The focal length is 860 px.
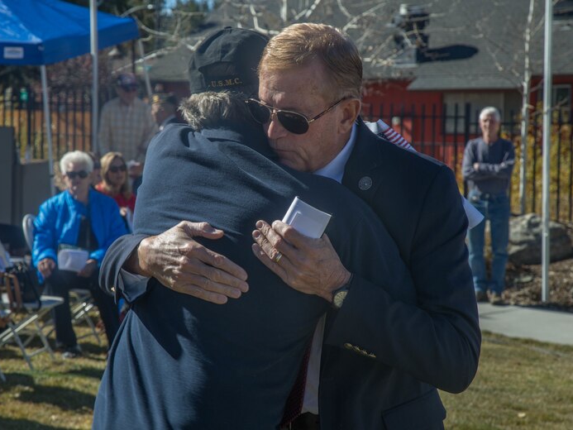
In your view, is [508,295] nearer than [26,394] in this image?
No

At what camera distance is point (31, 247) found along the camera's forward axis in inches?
306

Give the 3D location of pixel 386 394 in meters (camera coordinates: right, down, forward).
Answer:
(0.23, 0.42, 1.98)

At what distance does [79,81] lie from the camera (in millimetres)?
30110

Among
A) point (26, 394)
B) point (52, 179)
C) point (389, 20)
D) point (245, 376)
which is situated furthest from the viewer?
point (389, 20)

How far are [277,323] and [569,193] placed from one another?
12.8 meters

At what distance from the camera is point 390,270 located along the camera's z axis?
1.94 m

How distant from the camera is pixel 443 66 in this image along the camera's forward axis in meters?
31.8

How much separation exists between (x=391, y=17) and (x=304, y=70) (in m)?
14.9

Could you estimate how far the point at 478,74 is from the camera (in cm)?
3007

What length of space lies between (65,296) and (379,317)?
20.3ft

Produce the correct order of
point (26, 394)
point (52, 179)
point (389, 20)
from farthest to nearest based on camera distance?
point (389, 20), point (52, 179), point (26, 394)

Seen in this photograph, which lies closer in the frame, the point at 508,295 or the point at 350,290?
the point at 350,290

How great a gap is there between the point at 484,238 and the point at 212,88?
9035mm

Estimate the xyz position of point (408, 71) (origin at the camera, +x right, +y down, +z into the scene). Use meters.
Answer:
(3.86, -4.55, 27.21)

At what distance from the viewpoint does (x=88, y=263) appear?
24.4 ft

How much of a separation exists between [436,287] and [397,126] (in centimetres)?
2039

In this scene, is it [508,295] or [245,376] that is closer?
[245,376]

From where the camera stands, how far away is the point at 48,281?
756 cm

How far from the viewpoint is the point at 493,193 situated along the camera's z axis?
1020 centimetres

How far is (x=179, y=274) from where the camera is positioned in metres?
1.91

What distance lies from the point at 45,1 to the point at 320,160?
9065mm

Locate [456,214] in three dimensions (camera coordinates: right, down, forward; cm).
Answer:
(39, 0, 200)
